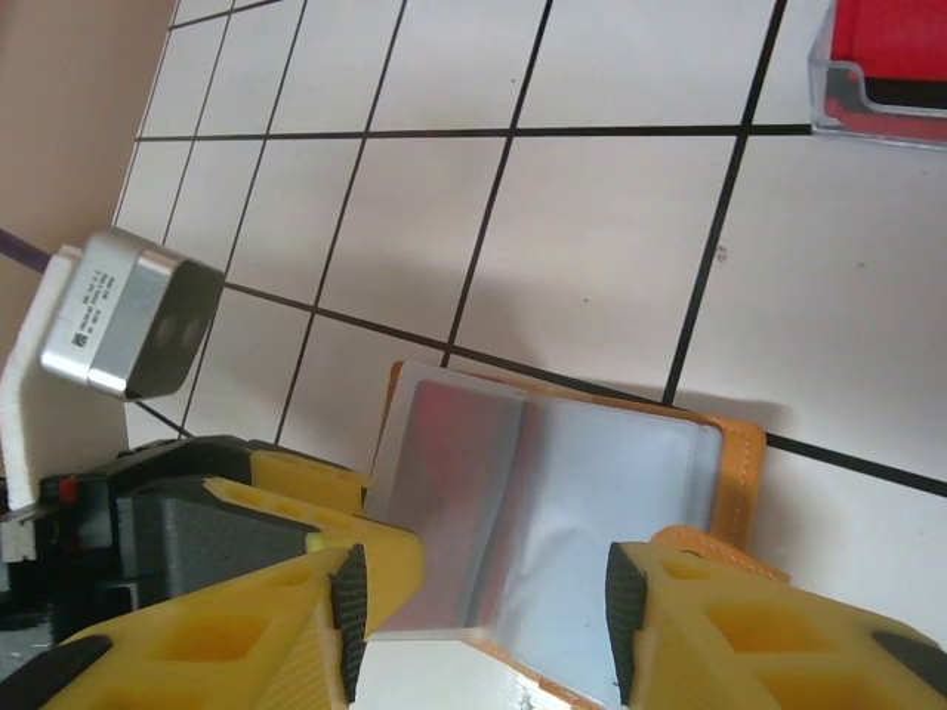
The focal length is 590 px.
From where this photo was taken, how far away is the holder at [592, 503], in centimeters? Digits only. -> 19.7
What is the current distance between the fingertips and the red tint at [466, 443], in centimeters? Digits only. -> 11.2
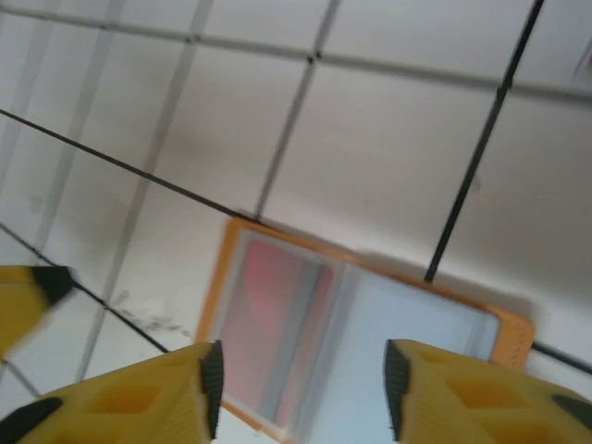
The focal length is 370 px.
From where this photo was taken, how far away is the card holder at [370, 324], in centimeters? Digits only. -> 16.6
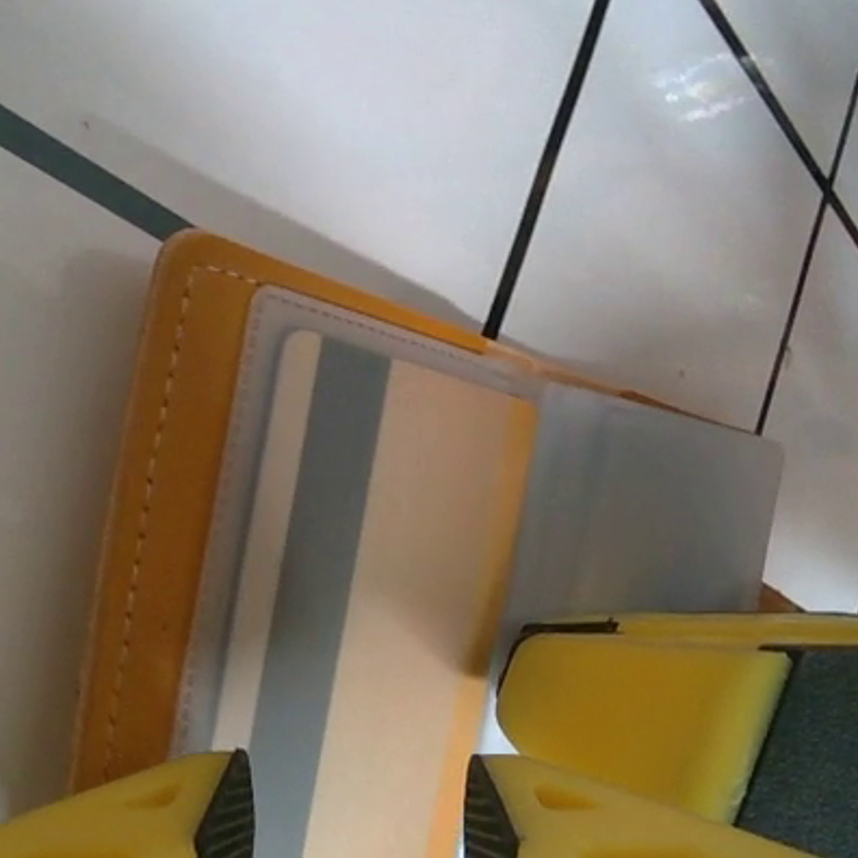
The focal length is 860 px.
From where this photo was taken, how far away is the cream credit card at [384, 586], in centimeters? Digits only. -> 11.7
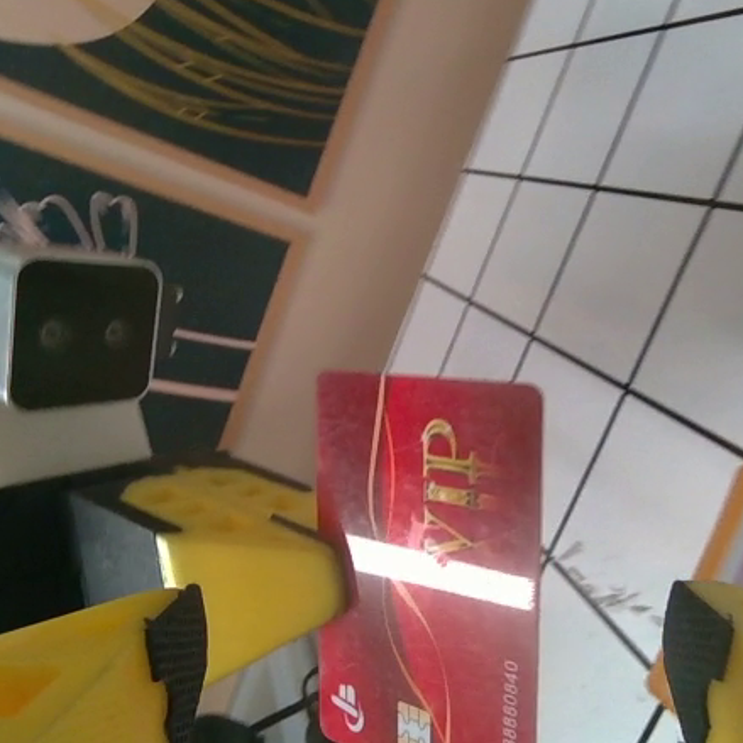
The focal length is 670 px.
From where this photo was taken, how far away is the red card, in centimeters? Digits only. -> 13.3
